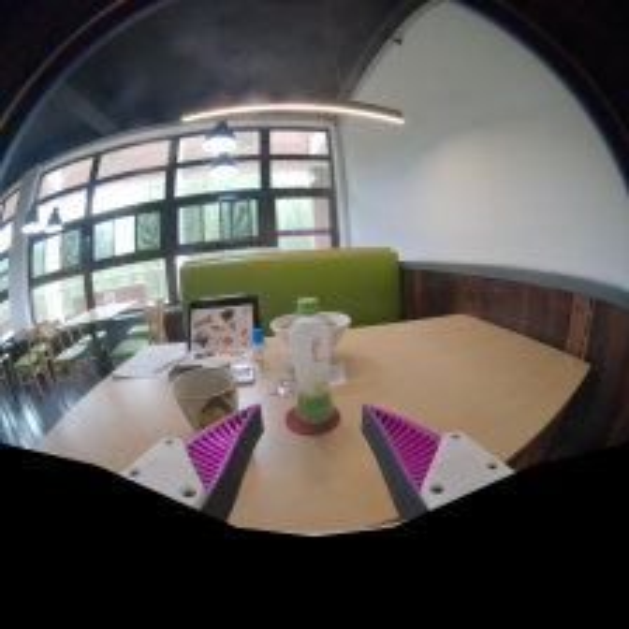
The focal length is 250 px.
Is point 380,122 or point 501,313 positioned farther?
point 380,122

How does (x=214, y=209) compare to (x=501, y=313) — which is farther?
(x=214, y=209)

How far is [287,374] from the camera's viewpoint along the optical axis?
0.550 m

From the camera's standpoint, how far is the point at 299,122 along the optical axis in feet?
10.050

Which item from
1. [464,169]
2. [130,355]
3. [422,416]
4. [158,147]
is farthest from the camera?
[158,147]

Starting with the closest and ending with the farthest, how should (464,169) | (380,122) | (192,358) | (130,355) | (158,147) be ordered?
(192,358)
(464,169)
(130,355)
(380,122)
(158,147)

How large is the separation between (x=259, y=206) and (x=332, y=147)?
1.579 meters

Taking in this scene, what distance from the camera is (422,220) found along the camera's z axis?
171.6 centimetres

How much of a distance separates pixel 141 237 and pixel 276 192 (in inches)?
82.62

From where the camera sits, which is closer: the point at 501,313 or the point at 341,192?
the point at 501,313

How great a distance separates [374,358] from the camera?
60.3 cm

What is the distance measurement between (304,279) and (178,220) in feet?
8.398

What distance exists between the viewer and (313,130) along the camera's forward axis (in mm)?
3333

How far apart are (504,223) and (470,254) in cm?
35.3

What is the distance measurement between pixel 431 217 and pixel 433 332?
1.261 metres

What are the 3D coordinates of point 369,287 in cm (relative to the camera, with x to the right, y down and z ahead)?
(34.4, -16.5, 153.2)

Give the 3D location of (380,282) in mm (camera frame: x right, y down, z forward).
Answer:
(425, -205, 1550)

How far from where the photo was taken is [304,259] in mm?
1391

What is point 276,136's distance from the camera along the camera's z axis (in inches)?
124.08

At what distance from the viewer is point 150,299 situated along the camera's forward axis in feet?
9.410

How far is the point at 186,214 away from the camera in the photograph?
9.430 ft

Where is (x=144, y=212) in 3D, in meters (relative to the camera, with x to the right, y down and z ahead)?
(-2.373, -1.417, 2.576)

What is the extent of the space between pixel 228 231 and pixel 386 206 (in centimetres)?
214.2
